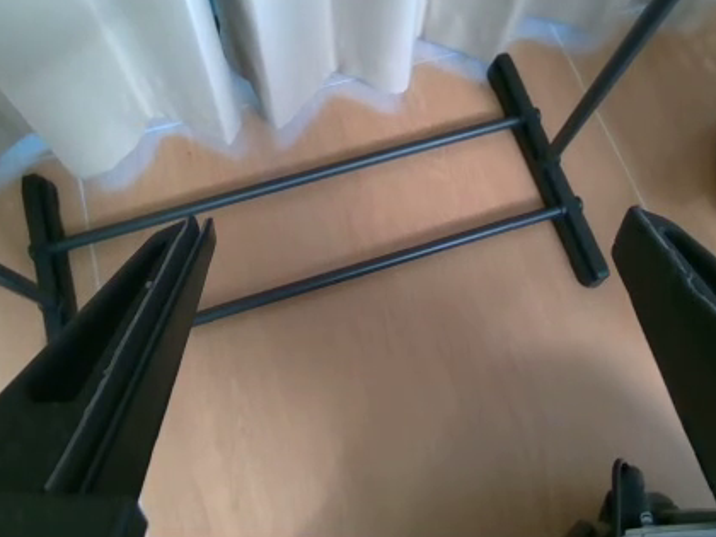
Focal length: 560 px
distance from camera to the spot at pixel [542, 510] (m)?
0.725
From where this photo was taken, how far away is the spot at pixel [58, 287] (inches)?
30.6
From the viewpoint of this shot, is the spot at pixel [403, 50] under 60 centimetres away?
No
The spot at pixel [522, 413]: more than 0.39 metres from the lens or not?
Yes
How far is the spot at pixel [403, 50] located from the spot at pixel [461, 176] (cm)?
21.3
